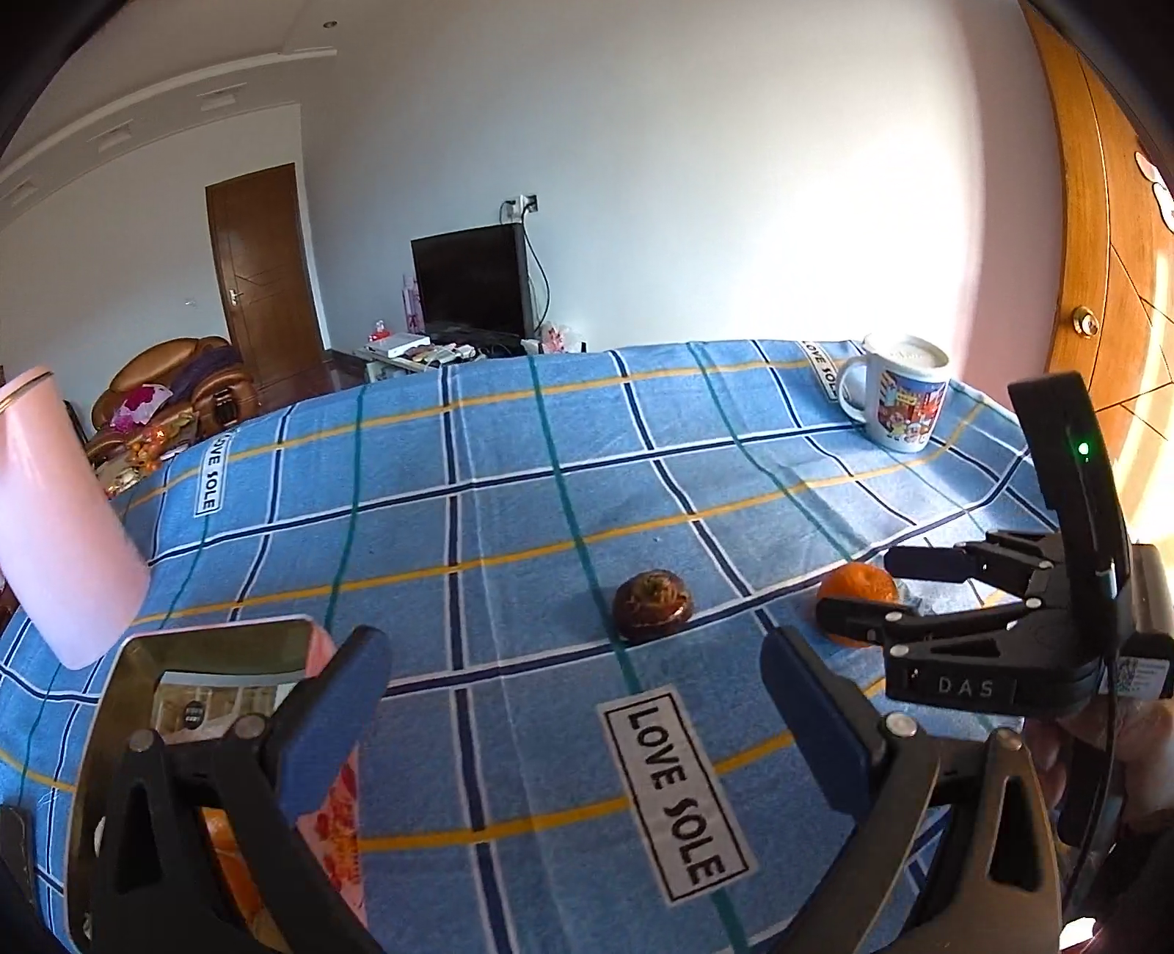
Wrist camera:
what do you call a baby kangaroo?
a joey
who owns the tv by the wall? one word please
unknown
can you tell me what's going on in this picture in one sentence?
black grippers are over a surface covered with a blue checked cloth, with a few items like a mug, an orange and an open tin on it, in a room with a tv and a sofa.
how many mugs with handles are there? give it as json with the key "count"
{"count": 1}
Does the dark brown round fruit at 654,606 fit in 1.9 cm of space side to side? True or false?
False
